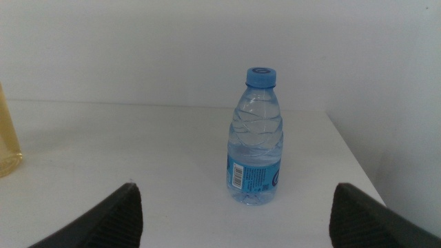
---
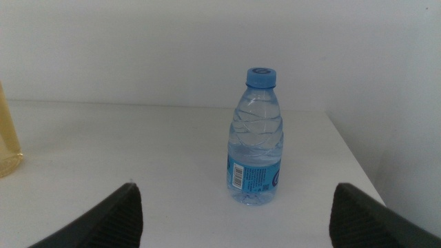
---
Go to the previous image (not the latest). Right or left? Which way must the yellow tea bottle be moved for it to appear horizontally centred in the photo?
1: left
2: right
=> 2
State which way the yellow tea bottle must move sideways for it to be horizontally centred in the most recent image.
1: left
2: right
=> 2
